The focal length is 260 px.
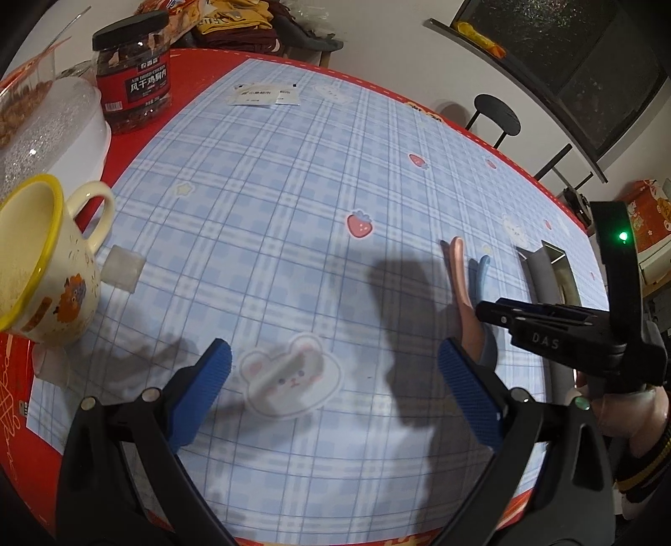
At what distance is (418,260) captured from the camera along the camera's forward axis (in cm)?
23.5

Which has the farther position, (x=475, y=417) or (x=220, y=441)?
(x=220, y=441)

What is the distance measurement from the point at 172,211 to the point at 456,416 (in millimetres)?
296

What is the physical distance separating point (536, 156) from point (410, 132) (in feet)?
4.473

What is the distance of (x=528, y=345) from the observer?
0.403 ft

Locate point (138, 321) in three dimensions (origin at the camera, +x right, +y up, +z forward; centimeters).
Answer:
(-13.7, -3.5, 13.8)

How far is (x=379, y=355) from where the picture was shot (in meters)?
0.183

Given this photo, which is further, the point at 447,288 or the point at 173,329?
the point at 447,288

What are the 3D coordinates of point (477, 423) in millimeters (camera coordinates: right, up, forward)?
(48, -52, 67)

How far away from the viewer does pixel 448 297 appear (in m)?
0.227

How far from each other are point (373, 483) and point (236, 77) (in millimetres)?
510

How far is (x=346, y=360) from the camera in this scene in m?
0.174

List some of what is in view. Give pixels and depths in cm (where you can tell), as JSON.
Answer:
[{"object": "white plastic container", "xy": [55, 126]}, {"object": "red-labelled jar", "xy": [134, 72]}, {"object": "black stool", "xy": [497, 114], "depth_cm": 79.9}, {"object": "spoons", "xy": [459, 273], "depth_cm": 23.4}, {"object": "yellow-rimmed mug", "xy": [38, 273]}]

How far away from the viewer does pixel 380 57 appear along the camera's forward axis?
0.837 metres

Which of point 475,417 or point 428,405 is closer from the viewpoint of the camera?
point 475,417

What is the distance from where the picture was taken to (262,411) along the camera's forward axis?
143 mm

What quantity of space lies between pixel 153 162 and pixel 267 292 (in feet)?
0.597

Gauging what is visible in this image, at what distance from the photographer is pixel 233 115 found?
25.3cm
